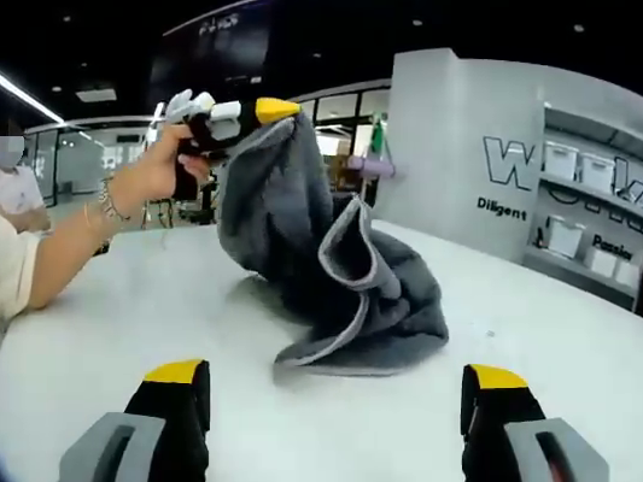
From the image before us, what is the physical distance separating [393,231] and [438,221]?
71.69 inches

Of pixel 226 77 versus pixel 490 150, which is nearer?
pixel 226 77

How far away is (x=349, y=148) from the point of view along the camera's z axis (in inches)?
156.03

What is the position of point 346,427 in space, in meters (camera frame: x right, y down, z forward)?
(0.018, 0.143, 0.157)

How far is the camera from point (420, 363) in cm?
23.6

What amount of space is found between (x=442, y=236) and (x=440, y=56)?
206.0 cm

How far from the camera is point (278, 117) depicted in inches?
9.78

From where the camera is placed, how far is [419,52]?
2181 millimetres

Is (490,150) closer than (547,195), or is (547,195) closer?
(547,195)

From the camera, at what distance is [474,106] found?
200.8 centimetres

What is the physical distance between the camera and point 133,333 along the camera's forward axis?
0.213 metres

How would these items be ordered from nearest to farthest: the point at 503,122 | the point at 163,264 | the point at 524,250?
the point at 163,264 < the point at 524,250 < the point at 503,122

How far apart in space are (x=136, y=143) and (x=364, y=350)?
284.35 inches

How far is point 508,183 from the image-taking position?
6.291 ft

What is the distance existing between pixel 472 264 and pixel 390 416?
1.961ft

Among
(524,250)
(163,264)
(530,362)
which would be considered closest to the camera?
(530,362)

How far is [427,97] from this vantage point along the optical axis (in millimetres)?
2273

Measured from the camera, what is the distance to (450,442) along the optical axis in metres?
0.134

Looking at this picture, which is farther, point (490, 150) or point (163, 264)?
point (490, 150)

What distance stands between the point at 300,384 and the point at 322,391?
20 millimetres

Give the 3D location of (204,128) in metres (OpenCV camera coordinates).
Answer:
(-0.130, -0.126, 0.242)

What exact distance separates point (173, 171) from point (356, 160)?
6.912 feet

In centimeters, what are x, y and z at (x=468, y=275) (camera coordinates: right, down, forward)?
(35.3, 8.0, 53.7)
